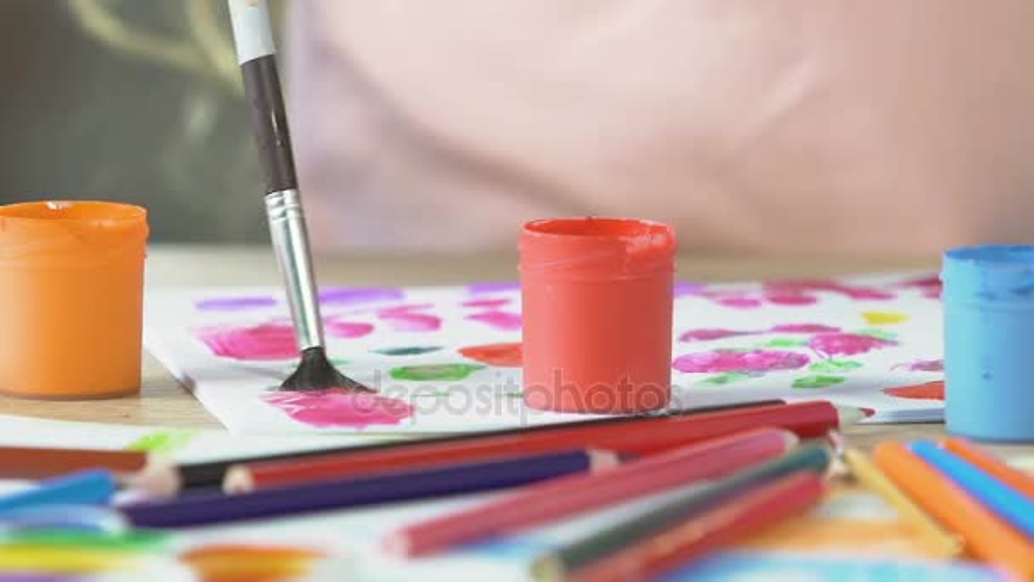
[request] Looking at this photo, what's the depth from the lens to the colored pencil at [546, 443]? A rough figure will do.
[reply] 493 mm
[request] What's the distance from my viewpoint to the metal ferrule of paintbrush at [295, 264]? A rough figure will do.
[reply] 577 mm
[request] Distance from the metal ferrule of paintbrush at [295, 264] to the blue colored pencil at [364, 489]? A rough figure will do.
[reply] 115 mm
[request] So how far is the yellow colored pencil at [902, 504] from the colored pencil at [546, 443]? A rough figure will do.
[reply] 68 mm
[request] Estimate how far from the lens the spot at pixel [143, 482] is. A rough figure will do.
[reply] 465 mm
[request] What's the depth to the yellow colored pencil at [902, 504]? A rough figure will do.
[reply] 472 mm
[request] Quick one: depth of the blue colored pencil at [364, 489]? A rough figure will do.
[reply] 472 mm
